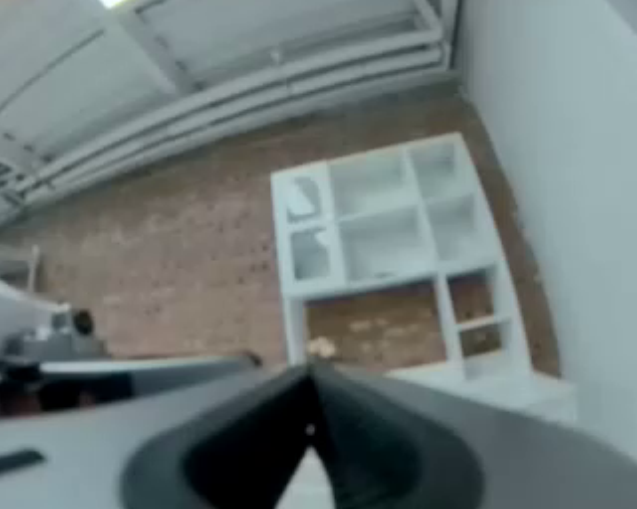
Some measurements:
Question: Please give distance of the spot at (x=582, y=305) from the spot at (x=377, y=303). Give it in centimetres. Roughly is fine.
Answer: 100 cm

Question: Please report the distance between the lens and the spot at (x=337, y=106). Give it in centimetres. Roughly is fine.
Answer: 190 cm

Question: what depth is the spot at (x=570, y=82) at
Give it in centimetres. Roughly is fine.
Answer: 80 cm

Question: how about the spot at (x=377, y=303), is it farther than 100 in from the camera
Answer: no

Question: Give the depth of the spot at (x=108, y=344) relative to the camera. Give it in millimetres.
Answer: 1911 mm

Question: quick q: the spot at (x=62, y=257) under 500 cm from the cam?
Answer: yes

